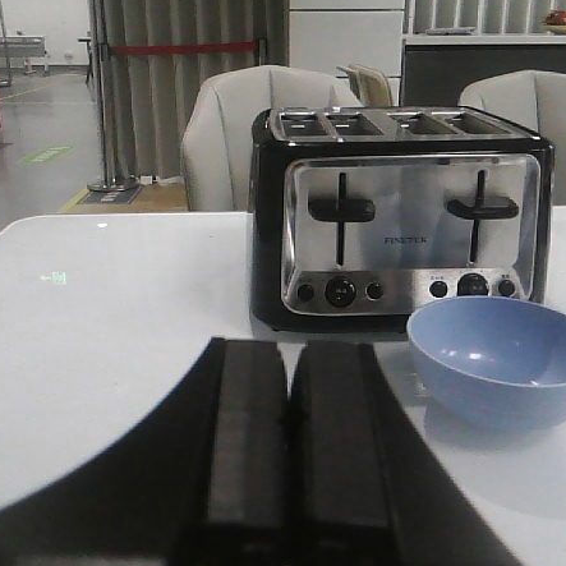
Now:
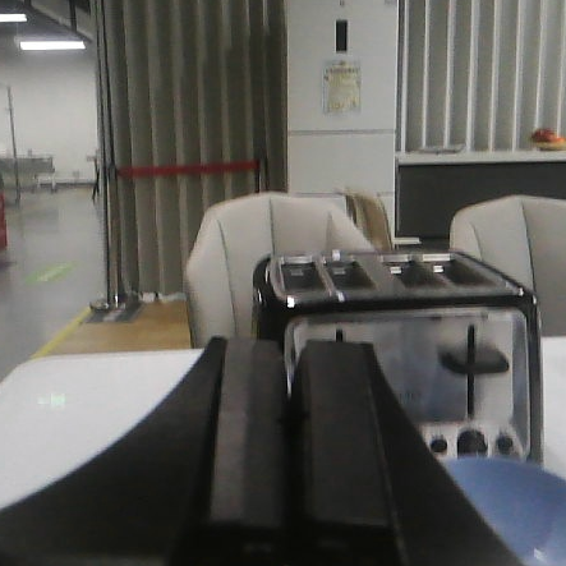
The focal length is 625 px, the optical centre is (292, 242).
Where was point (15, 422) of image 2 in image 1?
[13, 270]
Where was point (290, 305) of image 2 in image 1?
[291, 144]
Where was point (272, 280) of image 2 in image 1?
[272, 127]
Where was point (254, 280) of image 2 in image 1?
[253, 132]
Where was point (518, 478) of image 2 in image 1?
[518, 319]
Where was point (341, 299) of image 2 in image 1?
[345, 141]
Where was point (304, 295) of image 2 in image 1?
[306, 139]
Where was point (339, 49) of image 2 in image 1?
out of view
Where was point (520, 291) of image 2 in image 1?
[536, 138]
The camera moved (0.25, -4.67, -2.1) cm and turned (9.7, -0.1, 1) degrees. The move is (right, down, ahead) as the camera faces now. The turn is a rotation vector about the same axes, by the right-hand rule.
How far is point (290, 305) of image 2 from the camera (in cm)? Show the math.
Same point in image 1: (291, 144)
Lens distortion: small
With the camera's turn undone = (291, 144) rotated by (-9.7, 0.1, -1) degrees = (291, 251)
Parallax in y = 251 - 305 = -54 px
Pixels from centre = 251 - 242 = 9 px
Depth = (focal length * move down - pixels from centre * move ahead) / parallax = (625 * (-4.67) - 9 * (-2.1)) / (-54) = (-2918.75 - (-18.9)) / (-54) = -2899.85 / (-54) = 53.7 cm
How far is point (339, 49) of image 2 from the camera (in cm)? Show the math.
Same point in image 1: out of view, so can't triangulate
Estimated depth ≈ 328.2 cm
